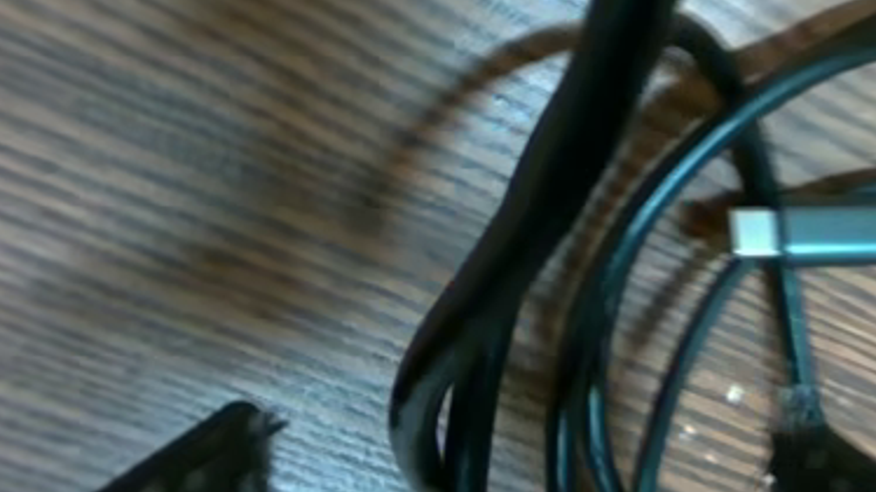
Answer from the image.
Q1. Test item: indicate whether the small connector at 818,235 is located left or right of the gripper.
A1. right

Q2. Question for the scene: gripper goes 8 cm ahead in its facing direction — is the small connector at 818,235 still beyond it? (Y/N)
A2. N.

